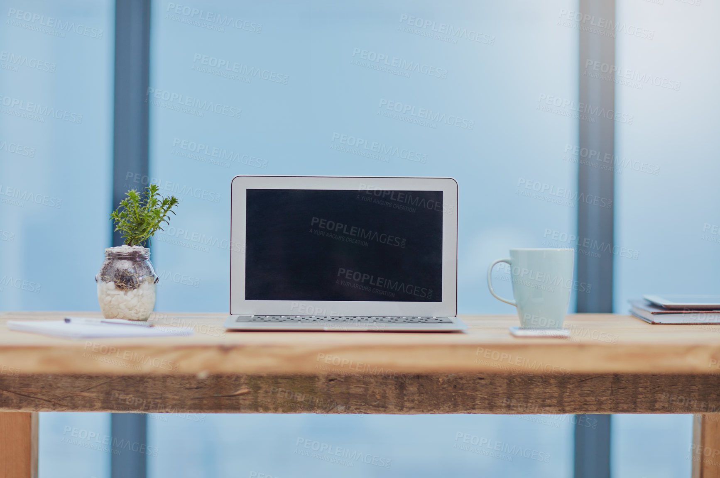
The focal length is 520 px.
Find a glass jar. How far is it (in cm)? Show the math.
Pixel: (127, 284)
Edge pixels: (126, 319), (127, 245)
Span in the image = √((127 − 126)² + (319 − 245)²) = 74 px
Real span ≈ 10.9 cm
Distance = focal length × real span / span in the image = 520 × 10.9 / 74 = 76.6 cm
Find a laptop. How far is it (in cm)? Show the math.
Pixel: (343, 253)
Edge pixels: (231, 251), (456, 255)
Span in the image = √((456 − 231)² + (255 − 251)²) = 225 px
Real span ≈ 33.4 cm
Distance = focal length × real span / span in the image = 520 × 33.4 / 225 = 77.2 cm
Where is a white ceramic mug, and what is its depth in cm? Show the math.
Pixel: (538, 285)
Edge pixels: (535, 249), (544, 328)
Span in the image = √((544 − 535)² + (328 − 249)²) = 80 px
Real span ≈ 10.9 cm
Distance = focal length × real span / span in the image = 520 × 10.9 / 80 = 70.8 cm
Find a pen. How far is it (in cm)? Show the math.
Pixel: (104, 322)
Edge pixels: (64, 320), (152, 324)
Span in the image = √((152 − 64)² + (324 − 320)²) = 88 px
Real span ≈ 11.5 cm
Distance = focal length × real span / span in the image = 520 × 11.5 / 88 = 68.0 cm
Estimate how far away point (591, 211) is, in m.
1.03
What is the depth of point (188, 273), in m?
1.03
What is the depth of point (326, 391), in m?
0.61
